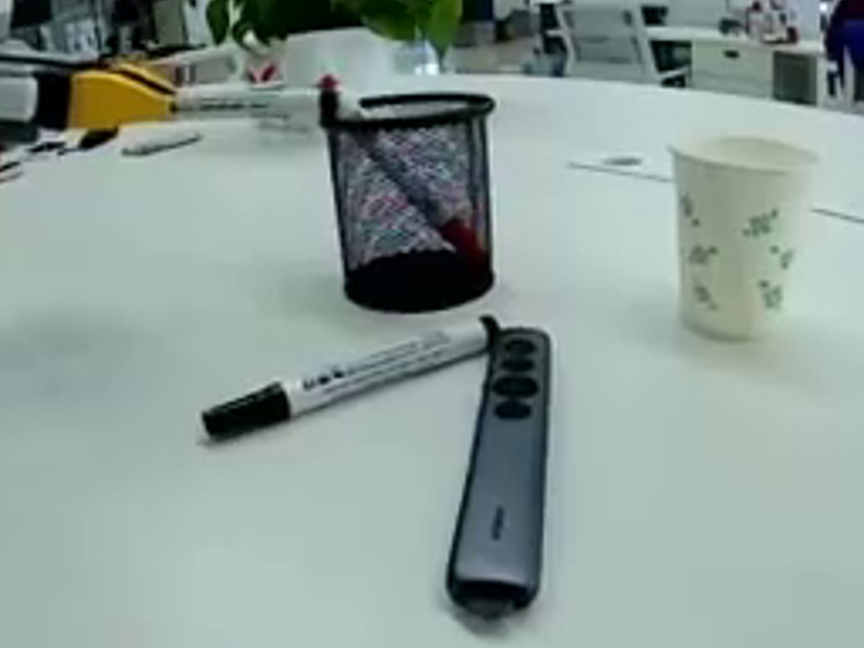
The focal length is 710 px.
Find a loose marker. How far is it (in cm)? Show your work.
Position in the image: (345, 379)
Opposite edges: (203, 430), (487, 332)
Apparent span = sqrt((487 - 203)^2 + (430 - 332)^2) = 300 px
True span ≈ 12.7 cm
Depth = focal length * true span / apparent span = 710 * 12.7 / 300 = 30.1 cm
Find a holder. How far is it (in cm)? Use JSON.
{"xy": [413, 197], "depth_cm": 33.0}
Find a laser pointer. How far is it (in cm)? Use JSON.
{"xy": [501, 467], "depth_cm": 21.4}
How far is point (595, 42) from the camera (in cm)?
301.8
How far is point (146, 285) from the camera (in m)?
0.437
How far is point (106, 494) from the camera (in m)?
0.247
